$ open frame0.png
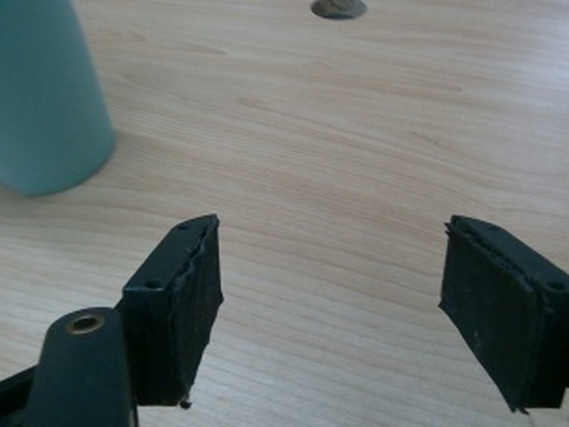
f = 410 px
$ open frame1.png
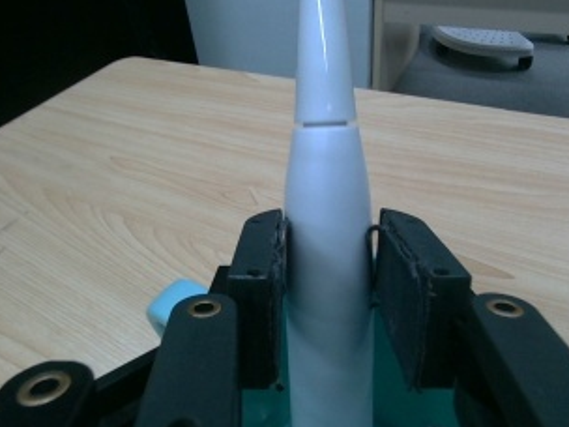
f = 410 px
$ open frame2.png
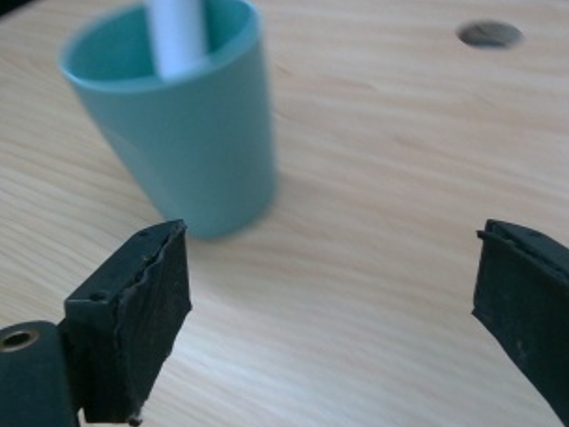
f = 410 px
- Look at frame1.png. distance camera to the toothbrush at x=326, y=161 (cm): 9
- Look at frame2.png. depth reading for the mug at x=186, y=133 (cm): 17
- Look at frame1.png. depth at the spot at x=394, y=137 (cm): 34
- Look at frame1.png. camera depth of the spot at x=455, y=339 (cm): 7
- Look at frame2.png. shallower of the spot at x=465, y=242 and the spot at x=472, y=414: spot at x=472, y=414
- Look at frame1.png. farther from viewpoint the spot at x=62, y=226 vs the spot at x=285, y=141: spot at x=285, y=141
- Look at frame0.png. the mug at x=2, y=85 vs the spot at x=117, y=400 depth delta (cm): 12
